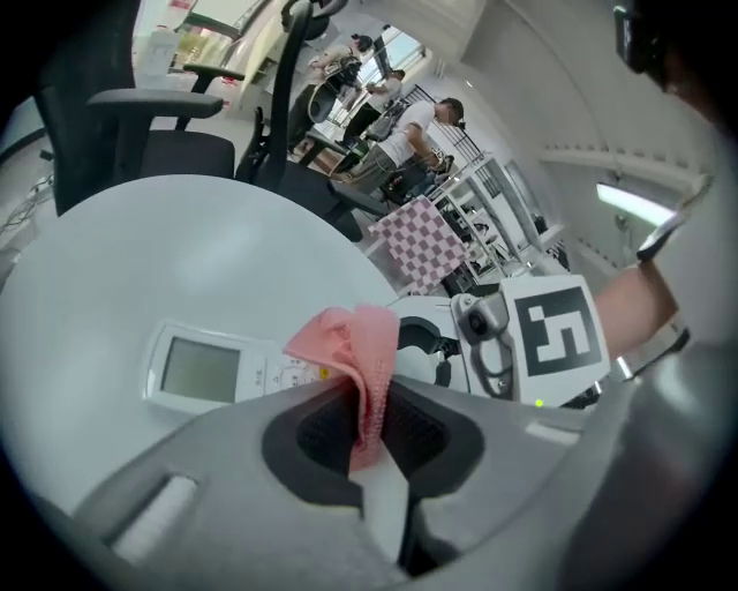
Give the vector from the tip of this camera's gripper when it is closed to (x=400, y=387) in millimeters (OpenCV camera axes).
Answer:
(9, -2, -23)

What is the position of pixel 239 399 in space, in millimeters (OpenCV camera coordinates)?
(-83, 69, 85)

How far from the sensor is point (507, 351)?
106 mm

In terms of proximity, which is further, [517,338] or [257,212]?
[257,212]

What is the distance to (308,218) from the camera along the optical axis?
0.252 meters

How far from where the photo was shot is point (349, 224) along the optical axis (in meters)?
0.784

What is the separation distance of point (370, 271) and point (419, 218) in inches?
48.79

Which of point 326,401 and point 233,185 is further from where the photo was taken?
point 233,185

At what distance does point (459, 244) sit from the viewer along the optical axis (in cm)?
126.9

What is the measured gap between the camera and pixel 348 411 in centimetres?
8.7

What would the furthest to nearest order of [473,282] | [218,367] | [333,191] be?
[473,282]
[333,191]
[218,367]

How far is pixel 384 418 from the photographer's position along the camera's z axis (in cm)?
9.3

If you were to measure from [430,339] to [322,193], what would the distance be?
85.8 cm

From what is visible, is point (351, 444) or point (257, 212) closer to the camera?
point (351, 444)

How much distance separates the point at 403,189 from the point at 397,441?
308.0 cm

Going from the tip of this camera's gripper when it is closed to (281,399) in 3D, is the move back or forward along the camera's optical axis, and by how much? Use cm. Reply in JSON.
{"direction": "back", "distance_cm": 4.4}

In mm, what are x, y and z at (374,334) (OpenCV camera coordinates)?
(3, 24, 101)

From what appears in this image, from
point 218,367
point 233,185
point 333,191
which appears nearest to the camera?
point 218,367

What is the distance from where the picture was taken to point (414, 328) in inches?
5.75

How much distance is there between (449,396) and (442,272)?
1.442 meters

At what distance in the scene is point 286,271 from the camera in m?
0.179

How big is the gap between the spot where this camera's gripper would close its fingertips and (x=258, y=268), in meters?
0.149

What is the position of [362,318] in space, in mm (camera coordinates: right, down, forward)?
(-4, 15, 103)

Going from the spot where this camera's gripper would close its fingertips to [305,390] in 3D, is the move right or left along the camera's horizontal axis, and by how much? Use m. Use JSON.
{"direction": "left", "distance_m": 0.040}

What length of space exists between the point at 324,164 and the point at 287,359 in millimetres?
2703

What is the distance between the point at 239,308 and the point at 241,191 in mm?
168

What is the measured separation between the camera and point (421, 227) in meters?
1.343
